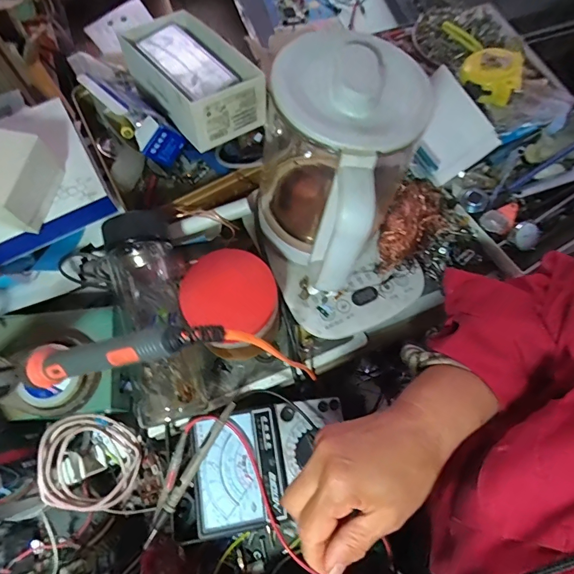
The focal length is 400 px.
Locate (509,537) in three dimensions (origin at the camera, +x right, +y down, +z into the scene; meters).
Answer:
(0.145, 0.163, 0.260)

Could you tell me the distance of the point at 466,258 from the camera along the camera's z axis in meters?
0.50

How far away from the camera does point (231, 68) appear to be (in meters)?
0.49

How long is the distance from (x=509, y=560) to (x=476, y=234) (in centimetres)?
35.8

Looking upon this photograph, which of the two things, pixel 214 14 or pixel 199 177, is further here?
pixel 214 14

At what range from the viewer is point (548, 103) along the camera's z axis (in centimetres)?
51.6

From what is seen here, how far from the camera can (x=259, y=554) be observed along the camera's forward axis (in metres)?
0.42

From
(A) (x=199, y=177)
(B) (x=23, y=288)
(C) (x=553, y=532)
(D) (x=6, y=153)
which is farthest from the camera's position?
(A) (x=199, y=177)

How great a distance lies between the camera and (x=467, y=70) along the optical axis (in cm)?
52.7

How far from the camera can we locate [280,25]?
4.267ft

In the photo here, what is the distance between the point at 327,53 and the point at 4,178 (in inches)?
12.77

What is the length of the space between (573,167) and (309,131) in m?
0.45

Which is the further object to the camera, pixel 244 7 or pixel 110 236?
pixel 244 7

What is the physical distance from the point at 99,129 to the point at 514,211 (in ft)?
1.83

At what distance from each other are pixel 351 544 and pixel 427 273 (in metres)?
0.33

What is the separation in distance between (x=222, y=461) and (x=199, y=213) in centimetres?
27.2

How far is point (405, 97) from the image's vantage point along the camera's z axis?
32.7 cm

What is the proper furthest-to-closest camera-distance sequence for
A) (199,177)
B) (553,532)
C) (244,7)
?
(244,7) > (199,177) > (553,532)

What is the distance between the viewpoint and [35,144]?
407mm

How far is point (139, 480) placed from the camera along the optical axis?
1.364 feet

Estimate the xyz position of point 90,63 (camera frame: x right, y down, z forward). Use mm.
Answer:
(-254, -288, 517)

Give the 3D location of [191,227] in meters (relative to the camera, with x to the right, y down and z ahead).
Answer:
(-0.113, -0.072, 0.477)

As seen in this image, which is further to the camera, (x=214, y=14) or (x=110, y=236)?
(x=214, y=14)
